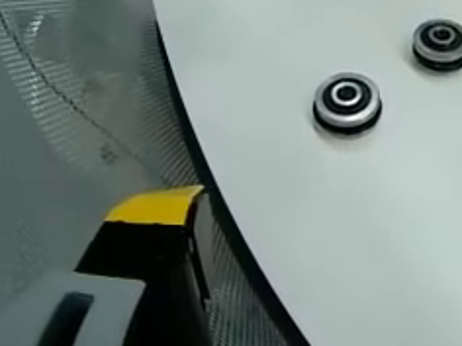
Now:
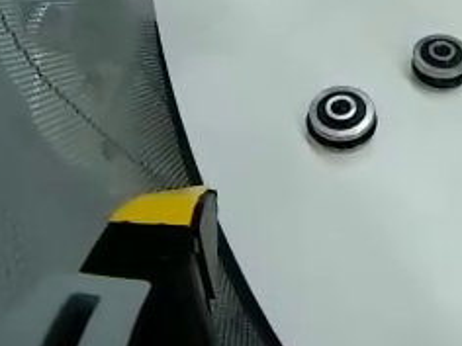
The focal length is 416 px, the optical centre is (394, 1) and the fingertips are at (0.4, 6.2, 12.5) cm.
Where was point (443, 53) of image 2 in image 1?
[443, 37]
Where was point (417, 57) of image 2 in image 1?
[418, 42]
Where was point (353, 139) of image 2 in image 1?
[358, 125]
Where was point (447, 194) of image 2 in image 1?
[453, 176]
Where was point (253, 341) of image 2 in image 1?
[271, 335]
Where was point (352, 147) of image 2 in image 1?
[358, 132]
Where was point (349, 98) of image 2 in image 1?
[354, 85]
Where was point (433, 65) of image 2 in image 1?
[434, 49]
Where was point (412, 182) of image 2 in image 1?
[416, 169]
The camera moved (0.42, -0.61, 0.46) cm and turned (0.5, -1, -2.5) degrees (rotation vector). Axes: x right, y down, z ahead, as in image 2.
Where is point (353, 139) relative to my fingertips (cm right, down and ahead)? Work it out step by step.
In image 1: (358, 125)
Lens distortion: too large to triangulate
Depth ≈ 23.9 cm
Right of the camera ≈ -2.4 cm
Down from the camera ≈ 8.3 cm
Offset = (right, down, depth) - fingertips = (-2.4, 8.3, 23.9) - (0.4, 6.2, 12.5) = (-2.8, 2.1, 11.4) cm
Between the fingers? no
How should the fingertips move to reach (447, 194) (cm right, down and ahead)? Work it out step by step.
In image 1: (453, 176)
Lens distortion: too large to triangulate
Depth ≈ 22.3 cm
Right of the camera ≈ 3.1 cm
Down from the camera ≈ 11.3 cm
Offset = (right, down, depth) - fingertips = (3.1, 11.3, 22.3) - (0.4, 6.2, 12.5) = (2.7, 5.1, 9.8) cm
Between the fingers? no
